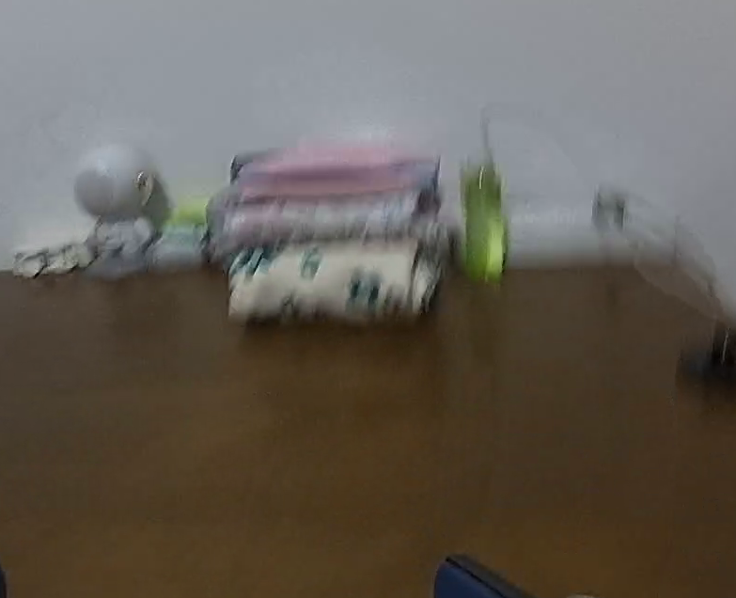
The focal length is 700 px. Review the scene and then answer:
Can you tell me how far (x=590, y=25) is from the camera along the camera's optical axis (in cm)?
63.3

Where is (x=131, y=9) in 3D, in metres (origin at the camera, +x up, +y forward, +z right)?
(0.306, 0.660, -0.228)

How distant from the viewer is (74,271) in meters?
0.72

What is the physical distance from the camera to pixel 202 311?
1.857 ft

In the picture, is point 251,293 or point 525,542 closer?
point 525,542

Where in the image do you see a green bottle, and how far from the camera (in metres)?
[484,218], 0.591 metres

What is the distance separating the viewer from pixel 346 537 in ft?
0.99

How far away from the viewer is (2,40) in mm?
676

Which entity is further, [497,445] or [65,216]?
[65,216]

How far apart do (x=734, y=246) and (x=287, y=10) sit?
0.51 m

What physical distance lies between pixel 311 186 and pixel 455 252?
0.19 metres

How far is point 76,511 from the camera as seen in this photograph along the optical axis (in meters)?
0.33

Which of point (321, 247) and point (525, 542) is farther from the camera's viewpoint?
point (321, 247)

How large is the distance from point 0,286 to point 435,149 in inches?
18.94

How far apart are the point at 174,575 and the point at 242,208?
27.8 cm

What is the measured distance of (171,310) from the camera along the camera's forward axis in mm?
578

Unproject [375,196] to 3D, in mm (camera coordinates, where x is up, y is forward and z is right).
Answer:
(70, 477, 6)

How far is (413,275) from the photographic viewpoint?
48.6 cm
